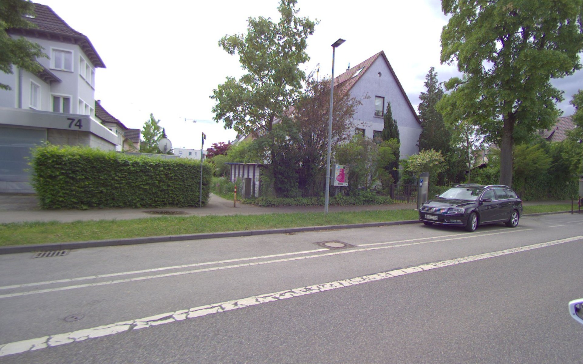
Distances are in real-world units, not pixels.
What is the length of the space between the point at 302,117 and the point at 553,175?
27.3m

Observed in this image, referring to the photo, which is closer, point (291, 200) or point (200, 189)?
point (200, 189)

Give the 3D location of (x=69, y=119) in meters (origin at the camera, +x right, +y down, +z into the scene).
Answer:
(-9.65, -2.70, 12.85)

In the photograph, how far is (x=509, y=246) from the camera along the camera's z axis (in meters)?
7.22

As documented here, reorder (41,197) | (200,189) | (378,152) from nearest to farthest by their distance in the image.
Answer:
(41,197) < (200,189) < (378,152)

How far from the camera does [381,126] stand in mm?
22978

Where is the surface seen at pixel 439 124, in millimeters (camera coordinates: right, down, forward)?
(13455, -5339, 27649)

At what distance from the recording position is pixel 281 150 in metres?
13.8

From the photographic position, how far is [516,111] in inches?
655

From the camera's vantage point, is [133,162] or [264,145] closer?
[133,162]

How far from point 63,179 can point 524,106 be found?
2012 centimetres

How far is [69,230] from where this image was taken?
6540 millimetres

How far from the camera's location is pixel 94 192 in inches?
400

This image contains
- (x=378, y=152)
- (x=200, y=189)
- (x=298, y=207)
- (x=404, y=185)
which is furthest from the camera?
(x=404, y=185)

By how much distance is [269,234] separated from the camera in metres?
7.73

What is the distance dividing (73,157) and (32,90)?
1089 cm

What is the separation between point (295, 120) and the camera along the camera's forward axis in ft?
49.0

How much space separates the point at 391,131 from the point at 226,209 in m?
15.7

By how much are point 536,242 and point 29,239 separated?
1160 cm

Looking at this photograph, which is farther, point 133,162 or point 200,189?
point 200,189

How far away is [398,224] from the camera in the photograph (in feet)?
33.3

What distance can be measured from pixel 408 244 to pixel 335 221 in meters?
2.87

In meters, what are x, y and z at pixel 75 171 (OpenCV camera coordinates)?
(-7.11, -0.41, 9.76)
